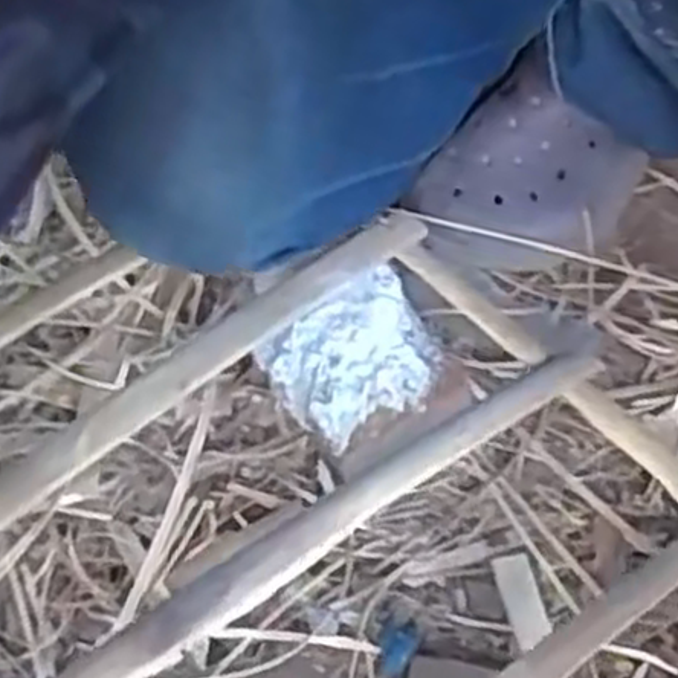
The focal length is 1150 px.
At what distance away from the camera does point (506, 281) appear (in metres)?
0.689

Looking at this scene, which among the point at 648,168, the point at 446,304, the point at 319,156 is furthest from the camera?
the point at 648,168

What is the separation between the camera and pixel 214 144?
42.2cm

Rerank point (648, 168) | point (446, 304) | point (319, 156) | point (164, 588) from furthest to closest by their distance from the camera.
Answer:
point (648, 168)
point (446, 304)
point (164, 588)
point (319, 156)

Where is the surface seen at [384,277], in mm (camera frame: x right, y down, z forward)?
(25, -34, 622)

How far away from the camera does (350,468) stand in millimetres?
592

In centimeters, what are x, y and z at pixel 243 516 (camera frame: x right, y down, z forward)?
(-4.8, 9.0, 59.1)

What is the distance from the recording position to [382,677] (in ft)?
1.824

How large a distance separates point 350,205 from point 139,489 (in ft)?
0.729

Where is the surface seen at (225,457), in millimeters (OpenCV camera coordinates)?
(-62, 64, 635)

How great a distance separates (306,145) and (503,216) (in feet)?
0.840

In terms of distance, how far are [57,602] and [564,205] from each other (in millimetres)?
362

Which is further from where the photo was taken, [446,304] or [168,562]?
[446,304]

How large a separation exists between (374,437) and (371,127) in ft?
0.592

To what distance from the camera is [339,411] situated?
0.580m

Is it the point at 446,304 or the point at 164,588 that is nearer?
the point at 164,588

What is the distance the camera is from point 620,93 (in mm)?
654

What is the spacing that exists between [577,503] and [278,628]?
168 millimetres

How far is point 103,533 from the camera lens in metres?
0.599

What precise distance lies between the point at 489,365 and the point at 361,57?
240mm

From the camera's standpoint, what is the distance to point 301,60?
442 mm

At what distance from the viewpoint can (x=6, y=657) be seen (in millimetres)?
529
